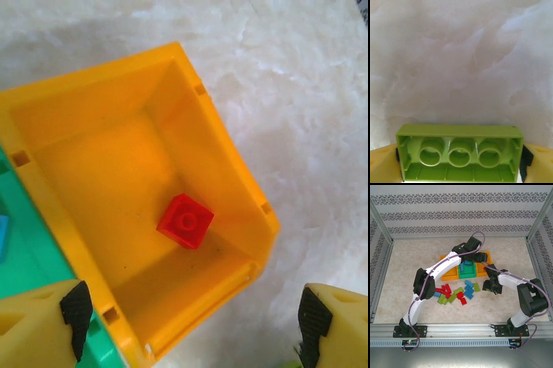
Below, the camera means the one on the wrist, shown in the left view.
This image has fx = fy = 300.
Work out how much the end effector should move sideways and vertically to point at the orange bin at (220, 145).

right by 1.7 cm, up by 0.9 cm

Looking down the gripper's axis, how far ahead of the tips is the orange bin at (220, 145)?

12.1 cm

